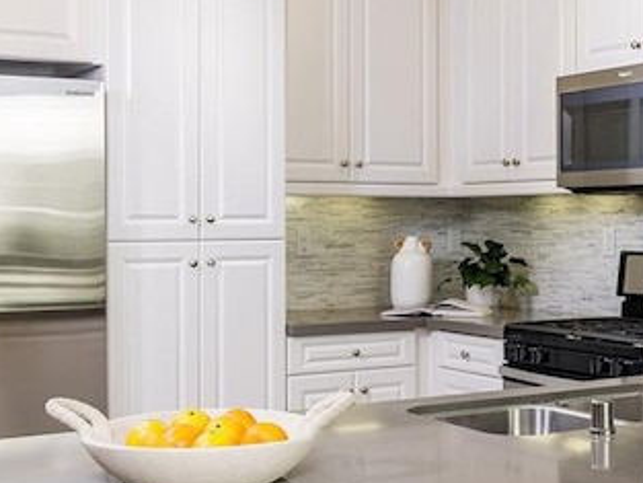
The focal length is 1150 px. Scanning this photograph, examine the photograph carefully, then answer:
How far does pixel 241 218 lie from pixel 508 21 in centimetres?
129

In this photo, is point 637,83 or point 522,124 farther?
point 522,124

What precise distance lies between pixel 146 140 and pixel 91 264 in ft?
1.63

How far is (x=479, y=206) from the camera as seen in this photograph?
16.7 ft

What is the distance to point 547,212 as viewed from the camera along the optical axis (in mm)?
4681

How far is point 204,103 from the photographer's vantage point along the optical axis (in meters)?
4.00

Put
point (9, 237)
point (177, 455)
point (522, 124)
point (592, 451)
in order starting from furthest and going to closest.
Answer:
point (522, 124) → point (9, 237) → point (592, 451) → point (177, 455)

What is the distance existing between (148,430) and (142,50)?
2515 millimetres

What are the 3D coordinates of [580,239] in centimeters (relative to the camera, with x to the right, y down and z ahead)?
(102, -1, 450)

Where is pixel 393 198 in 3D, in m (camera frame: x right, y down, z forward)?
(0.31, -0.19, 4.97)

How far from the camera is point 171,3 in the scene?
3945 millimetres

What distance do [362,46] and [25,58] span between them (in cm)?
137

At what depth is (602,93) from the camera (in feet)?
12.5

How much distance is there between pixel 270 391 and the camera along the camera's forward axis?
13.5 feet

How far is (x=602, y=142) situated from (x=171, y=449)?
8.83 feet

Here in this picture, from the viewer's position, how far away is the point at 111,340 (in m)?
3.81

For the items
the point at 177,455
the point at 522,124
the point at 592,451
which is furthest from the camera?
the point at 522,124

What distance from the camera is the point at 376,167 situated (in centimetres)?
455

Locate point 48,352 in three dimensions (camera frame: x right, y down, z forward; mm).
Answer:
(-838, 342, 3607)

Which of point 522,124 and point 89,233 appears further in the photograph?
point 522,124

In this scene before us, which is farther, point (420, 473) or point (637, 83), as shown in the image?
point (637, 83)

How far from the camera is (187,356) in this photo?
13.0ft

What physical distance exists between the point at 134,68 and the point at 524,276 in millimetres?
1888
